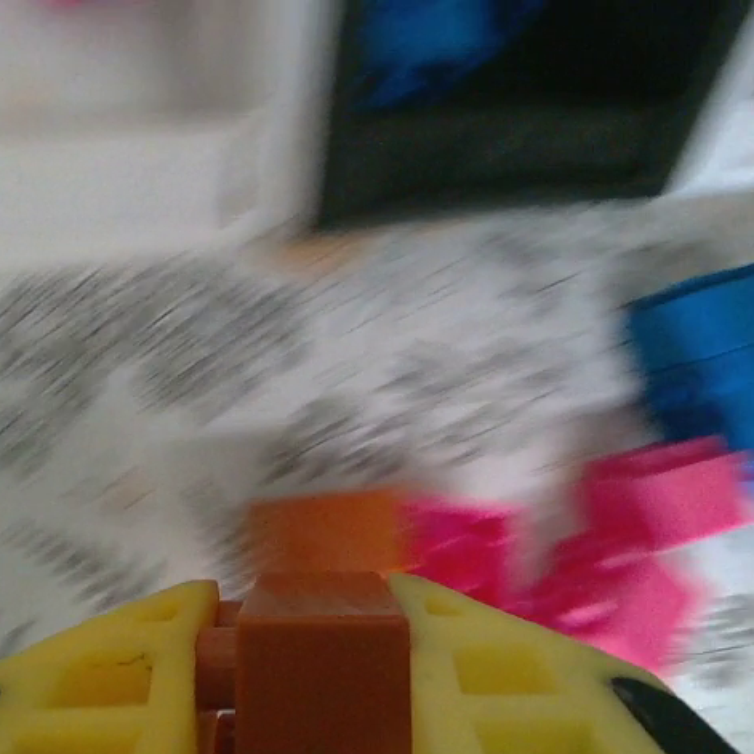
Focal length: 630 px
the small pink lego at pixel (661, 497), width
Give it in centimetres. 2.7 centimetres
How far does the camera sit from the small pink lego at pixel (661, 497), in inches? About 6.3 inches from the camera.
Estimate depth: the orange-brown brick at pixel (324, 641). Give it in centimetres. Roughly 6.2 centimetres.
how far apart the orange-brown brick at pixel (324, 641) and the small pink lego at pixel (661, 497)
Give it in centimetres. Roughly 13.4 centimetres.
